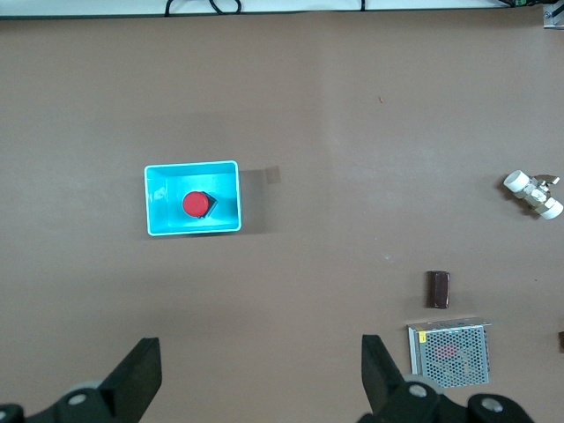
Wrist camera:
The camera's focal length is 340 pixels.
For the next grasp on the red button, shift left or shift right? left
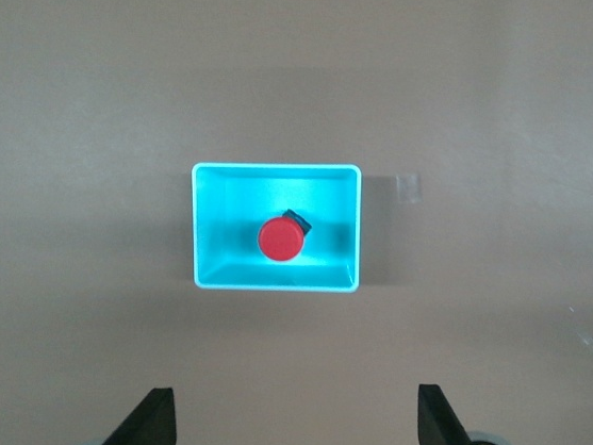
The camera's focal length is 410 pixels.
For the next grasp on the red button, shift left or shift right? left
